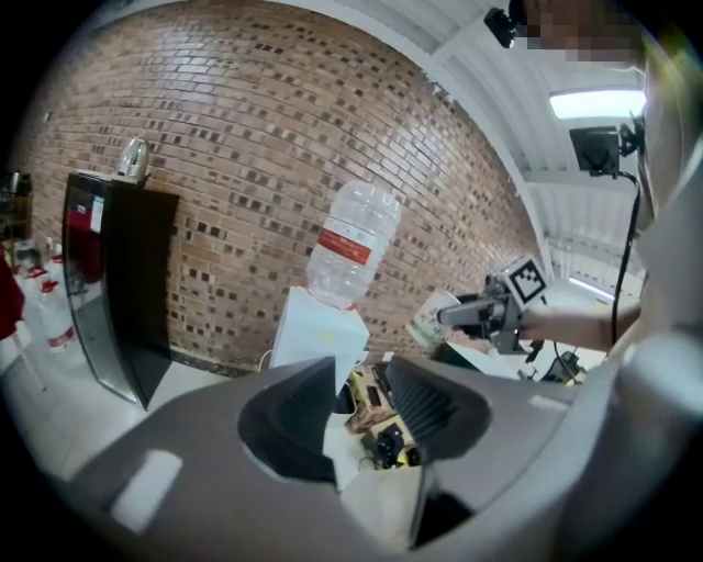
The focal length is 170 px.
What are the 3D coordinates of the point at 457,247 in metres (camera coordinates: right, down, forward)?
(0.764, -0.251, 1.177)

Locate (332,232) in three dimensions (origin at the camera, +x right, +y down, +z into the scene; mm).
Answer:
(-86, -149, 505)

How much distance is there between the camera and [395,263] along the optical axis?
1027 mm

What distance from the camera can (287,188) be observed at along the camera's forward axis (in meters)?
0.682

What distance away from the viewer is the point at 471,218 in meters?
1.140

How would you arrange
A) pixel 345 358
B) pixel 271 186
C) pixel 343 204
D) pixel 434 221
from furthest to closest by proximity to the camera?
pixel 434 221 → pixel 271 186 → pixel 345 358 → pixel 343 204

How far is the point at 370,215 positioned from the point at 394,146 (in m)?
0.643

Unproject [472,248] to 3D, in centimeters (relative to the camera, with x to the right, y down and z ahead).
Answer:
(97.1, -26.7, 125.4)

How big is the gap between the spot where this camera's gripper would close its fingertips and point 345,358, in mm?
534

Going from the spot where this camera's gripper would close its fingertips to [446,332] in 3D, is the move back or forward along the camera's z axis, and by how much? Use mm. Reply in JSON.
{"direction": "forward", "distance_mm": 145}

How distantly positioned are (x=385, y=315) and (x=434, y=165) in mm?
1061

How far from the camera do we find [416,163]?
84.6cm

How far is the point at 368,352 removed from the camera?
3.963 ft

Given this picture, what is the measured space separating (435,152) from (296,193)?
902mm

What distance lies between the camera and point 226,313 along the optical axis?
0.759 meters

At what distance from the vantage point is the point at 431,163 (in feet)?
2.866

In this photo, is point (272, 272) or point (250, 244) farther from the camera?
point (272, 272)

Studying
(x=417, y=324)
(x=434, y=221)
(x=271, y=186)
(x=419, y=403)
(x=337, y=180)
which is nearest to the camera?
(x=419, y=403)

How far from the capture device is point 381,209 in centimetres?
48.6

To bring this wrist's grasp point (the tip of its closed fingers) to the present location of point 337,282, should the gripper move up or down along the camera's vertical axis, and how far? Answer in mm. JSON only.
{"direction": "up", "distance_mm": 43}

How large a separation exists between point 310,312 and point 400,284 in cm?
71.4

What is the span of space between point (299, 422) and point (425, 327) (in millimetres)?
246

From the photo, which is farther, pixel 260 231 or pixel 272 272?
pixel 272 272

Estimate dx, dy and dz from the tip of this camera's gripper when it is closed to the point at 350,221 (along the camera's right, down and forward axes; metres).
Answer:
(-0.034, -0.232, 0.378)

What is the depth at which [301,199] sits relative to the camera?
72.2cm

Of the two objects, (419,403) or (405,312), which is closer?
(419,403)

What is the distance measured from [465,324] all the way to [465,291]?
1436 mm
